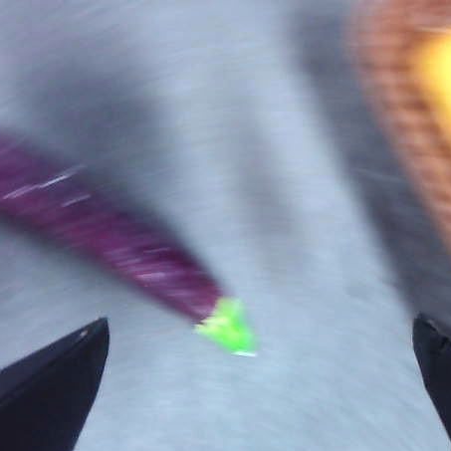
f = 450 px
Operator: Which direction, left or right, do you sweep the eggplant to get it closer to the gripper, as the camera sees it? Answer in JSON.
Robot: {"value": "right"}
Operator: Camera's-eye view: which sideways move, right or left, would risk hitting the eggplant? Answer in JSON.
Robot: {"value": "left"}
